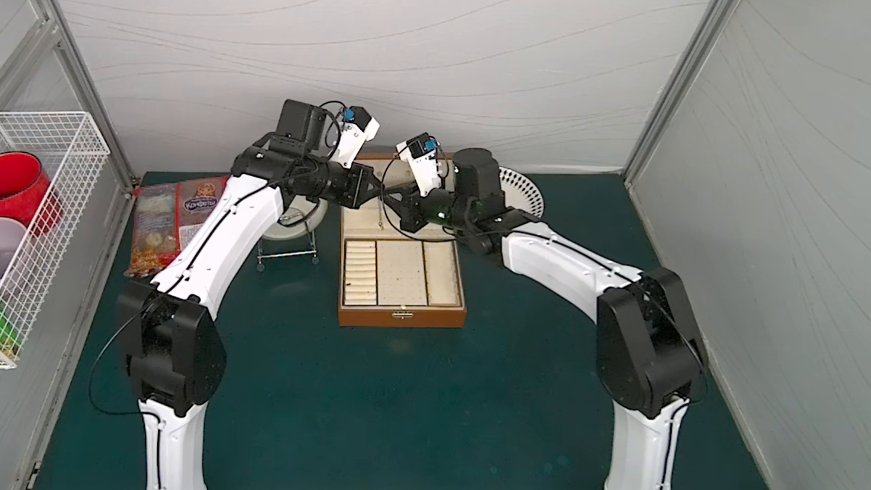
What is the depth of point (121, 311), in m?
0.52
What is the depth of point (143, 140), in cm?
118.5
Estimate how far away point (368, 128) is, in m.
0.79
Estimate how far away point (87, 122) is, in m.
0.76
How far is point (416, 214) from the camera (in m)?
0.83
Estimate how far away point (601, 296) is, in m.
0.54
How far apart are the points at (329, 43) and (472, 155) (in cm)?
39.2
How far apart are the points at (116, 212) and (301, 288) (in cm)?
50.2
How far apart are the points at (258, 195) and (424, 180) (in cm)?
31.1
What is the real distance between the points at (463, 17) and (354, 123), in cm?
36.3
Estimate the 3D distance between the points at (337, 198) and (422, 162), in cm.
14.9
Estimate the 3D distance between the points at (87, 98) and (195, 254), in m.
0.69
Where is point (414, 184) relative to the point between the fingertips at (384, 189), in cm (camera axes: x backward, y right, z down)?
3.4, 4.6, -0.6
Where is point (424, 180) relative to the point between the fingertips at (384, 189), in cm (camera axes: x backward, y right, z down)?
3.2, 6.2, -1.3
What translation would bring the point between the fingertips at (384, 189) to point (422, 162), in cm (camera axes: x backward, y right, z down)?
4.0, 5.8, -4.0
